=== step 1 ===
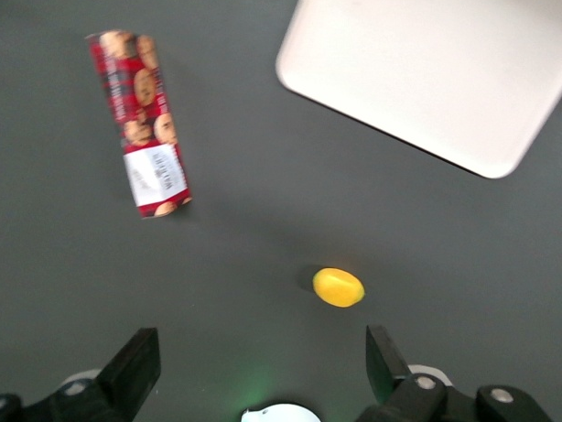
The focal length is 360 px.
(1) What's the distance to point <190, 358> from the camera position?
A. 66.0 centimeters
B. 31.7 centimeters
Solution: A. 66.0 centimeters
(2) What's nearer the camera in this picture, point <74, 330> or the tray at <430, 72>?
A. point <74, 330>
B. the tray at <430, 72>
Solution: B. the tray at <430, 72>
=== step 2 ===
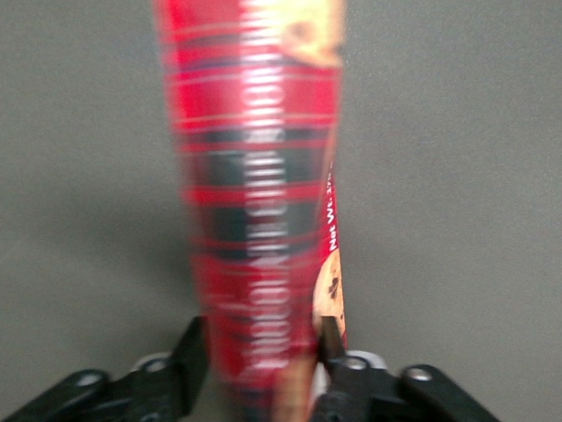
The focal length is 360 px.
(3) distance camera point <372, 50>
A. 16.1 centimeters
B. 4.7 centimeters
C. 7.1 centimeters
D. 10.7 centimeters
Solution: A. 16.1 centimeters
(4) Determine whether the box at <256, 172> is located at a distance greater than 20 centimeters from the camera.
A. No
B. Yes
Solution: A. No
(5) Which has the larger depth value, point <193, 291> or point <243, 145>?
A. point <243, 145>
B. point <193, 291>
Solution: B. point <193, 291>
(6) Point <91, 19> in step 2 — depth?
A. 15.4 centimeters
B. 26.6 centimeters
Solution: A. 15.4 centimeters
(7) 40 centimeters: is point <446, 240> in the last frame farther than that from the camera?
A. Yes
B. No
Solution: B. No
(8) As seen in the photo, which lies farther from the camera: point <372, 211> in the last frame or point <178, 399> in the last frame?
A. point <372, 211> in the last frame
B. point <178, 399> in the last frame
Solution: A. point <372, 211> in the last frame
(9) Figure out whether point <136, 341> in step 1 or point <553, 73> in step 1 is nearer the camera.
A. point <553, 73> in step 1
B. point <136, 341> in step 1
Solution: B. point <136, 341> in step 1
